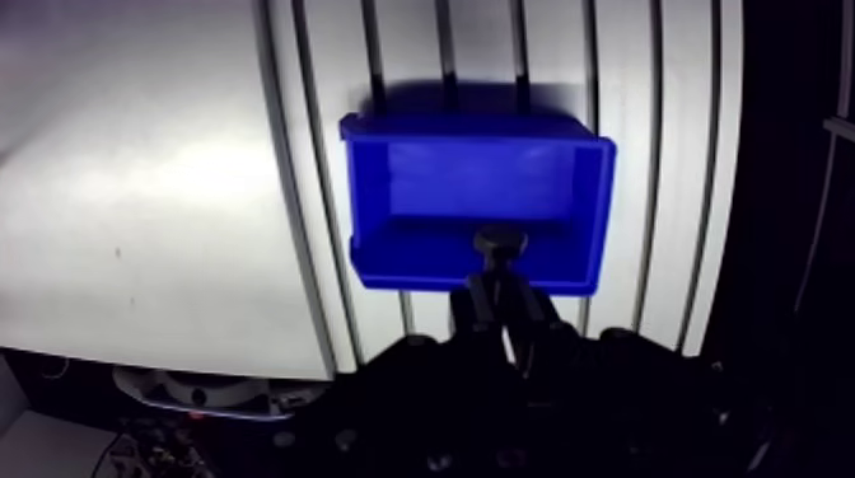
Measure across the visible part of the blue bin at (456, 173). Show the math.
Actual size ≈ 17.0 cm
Edges: (350, 198), (608, 207)
Size in the image = √((608 - 350)² + (207 - 198)²) = 258 px
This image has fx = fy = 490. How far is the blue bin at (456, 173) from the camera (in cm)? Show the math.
Depth = focal length · actual size / size in the image = 490 · 17.0 / 258 = 32.3 cm
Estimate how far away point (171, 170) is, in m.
0.363
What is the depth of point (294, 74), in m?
0.333
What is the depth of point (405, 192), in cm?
36.1
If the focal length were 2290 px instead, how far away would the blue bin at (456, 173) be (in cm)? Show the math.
Depth = focal length · actual size / size in the image = 2290 · 17.0 / 258 = 150.9 cm
